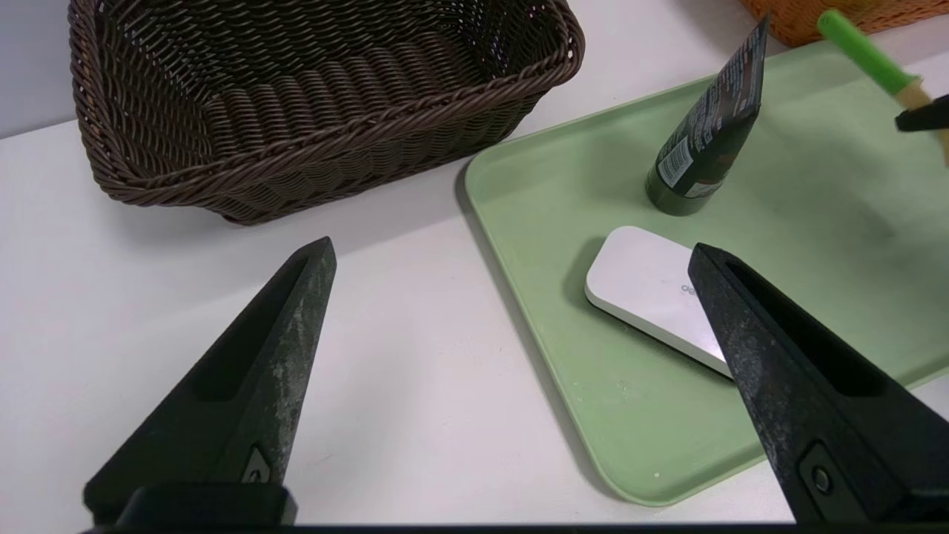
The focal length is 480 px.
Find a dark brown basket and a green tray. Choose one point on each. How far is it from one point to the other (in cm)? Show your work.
Dark brown basket: pixel (265, 104), depth ≈ 38.8 cm
Green tray: pixel (828, 208), depth ≈ 35.5 cm
Difference across the image ≈ 44.6 cm
Depth difference = 38.8 - 35.5 = 3.3 cm
Total distance = √(difference across the image² + depth difference²) = √(44.6² + 3.3²) = 44.7 cm
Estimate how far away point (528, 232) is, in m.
0.348
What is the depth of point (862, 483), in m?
0.067
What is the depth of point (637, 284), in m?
0.300
